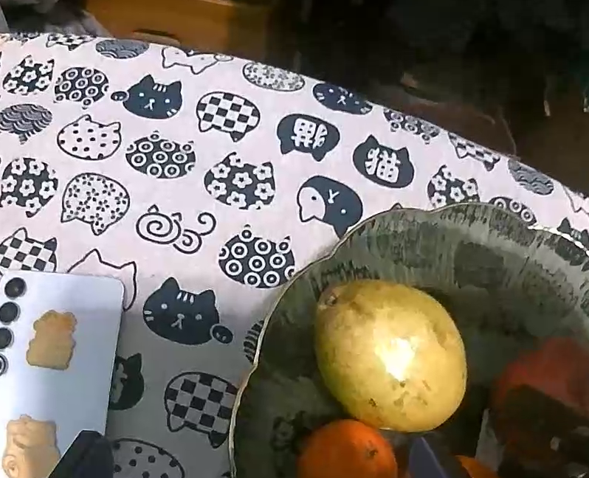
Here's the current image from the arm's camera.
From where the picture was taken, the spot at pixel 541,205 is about 29.1 cm away.
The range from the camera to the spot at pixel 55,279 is 21.7 cm.
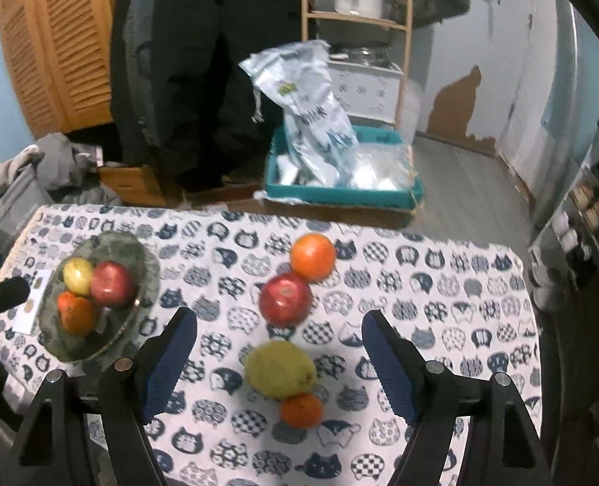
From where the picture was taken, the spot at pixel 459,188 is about 116.8 cm away.
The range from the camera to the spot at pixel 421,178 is 119.9 cm.
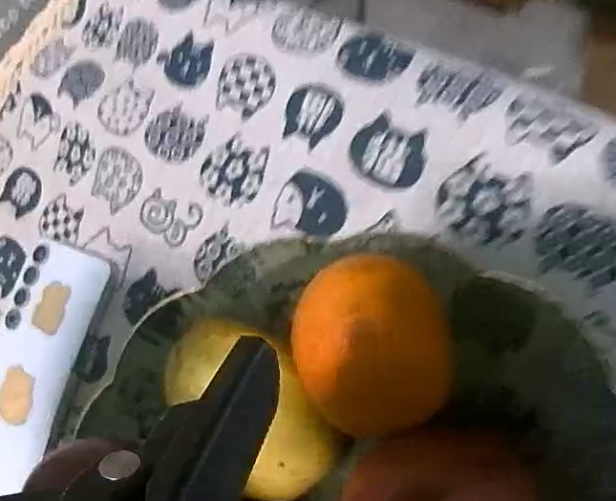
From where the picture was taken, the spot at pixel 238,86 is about 32.8 cm away.
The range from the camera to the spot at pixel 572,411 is 21.0 cm.
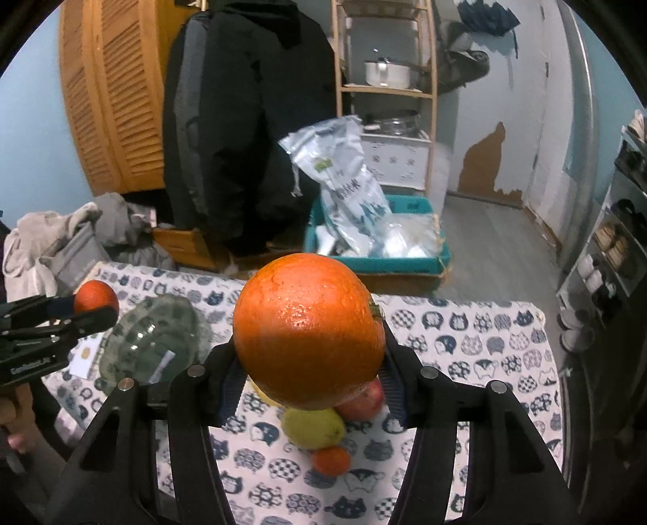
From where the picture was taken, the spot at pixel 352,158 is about 60.9 cm away.
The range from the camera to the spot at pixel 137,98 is 55.2 cm.
